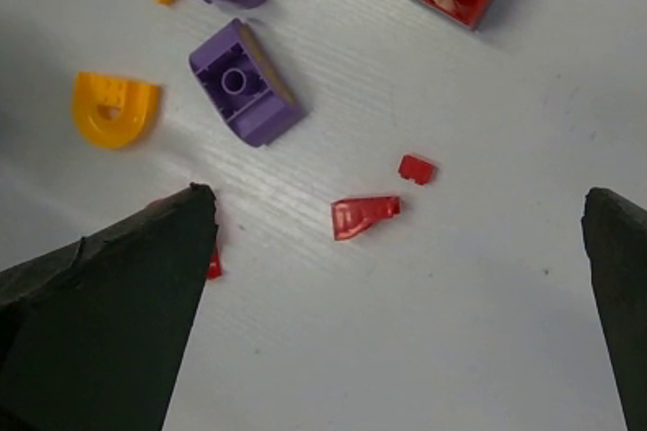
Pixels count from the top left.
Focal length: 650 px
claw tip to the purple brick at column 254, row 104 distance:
7.7 in
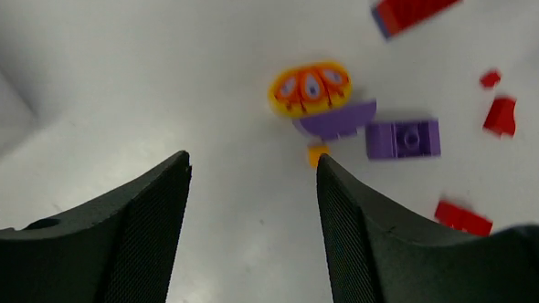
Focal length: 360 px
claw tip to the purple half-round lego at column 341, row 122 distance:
5.6 in
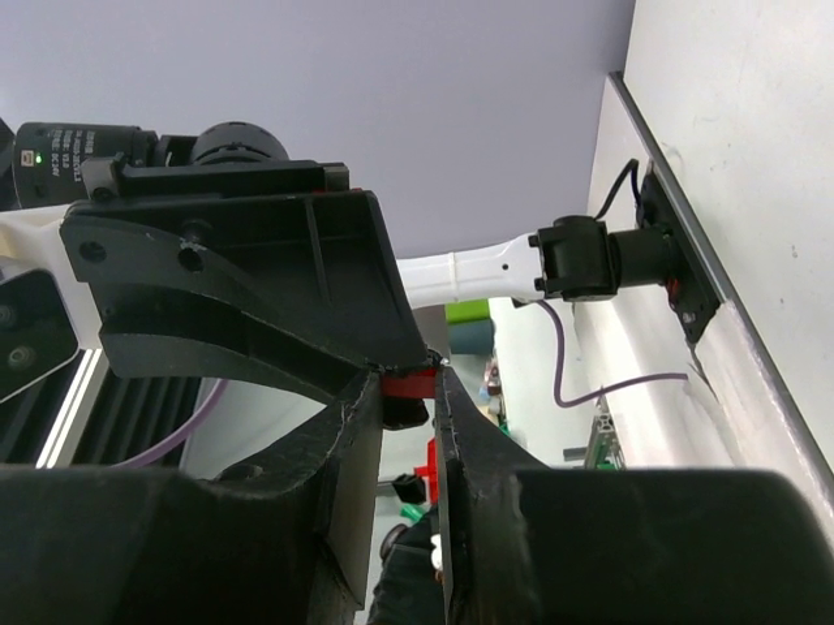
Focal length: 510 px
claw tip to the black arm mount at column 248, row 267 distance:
2.7 in
